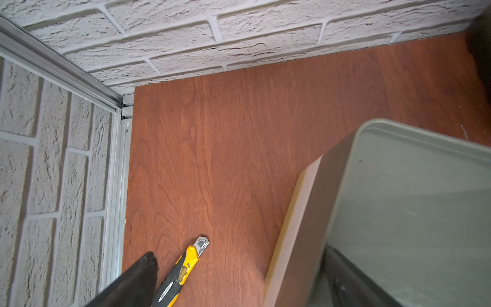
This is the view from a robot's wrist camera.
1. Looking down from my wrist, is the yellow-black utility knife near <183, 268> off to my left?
Yes.
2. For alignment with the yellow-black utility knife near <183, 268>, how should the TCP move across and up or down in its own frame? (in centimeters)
10.2 cm left and 21.0 cm down.
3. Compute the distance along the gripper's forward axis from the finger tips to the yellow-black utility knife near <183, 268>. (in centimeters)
Roughly 12.6 cm.
